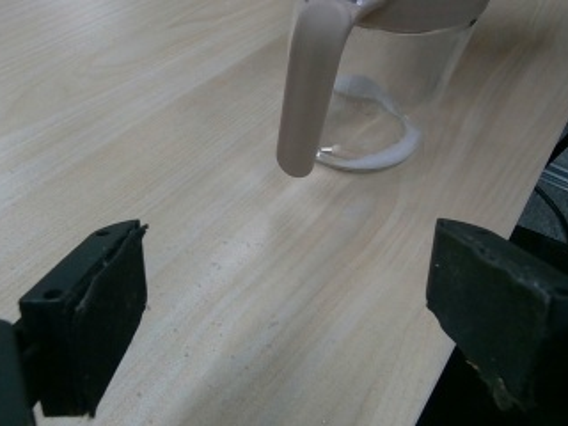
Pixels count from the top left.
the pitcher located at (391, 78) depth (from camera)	16.5 cm
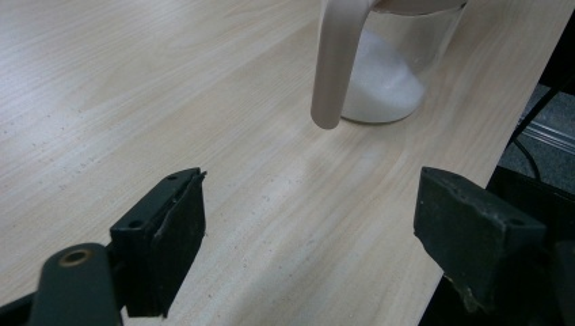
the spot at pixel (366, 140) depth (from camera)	19.3 cm
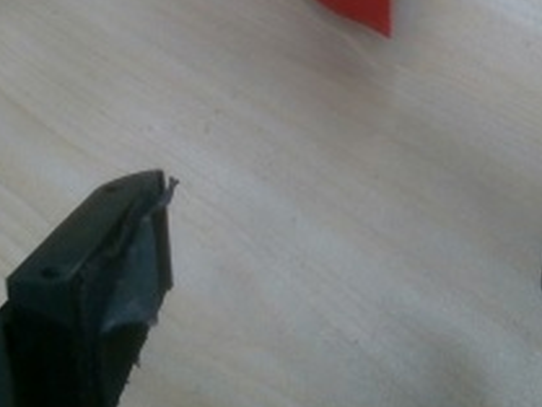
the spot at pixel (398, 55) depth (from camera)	17.1 cm
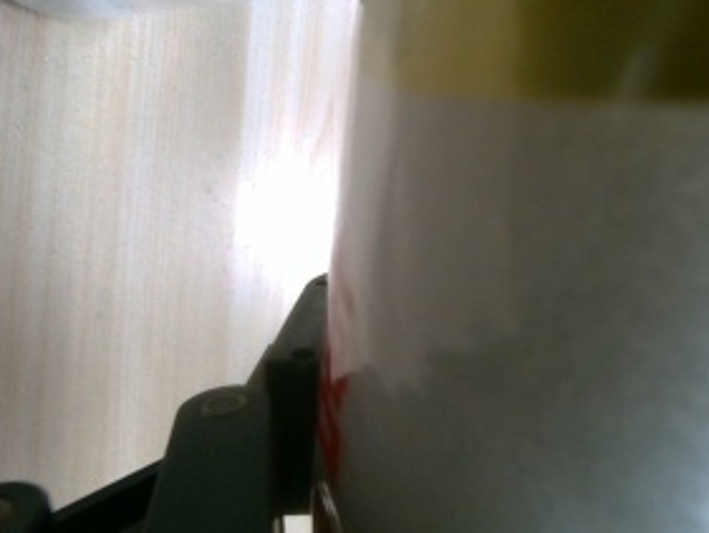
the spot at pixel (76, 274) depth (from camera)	16.9 cm
